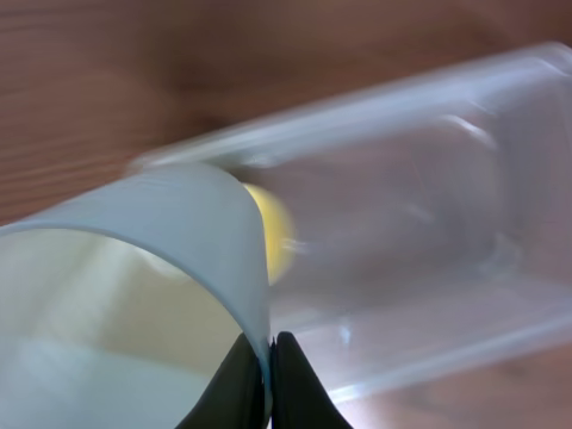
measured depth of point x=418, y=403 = 0.367 metres.
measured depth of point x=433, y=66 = 0.362 metres.
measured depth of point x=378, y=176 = 0.358 metres.
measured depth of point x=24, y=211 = 0.323 metres.
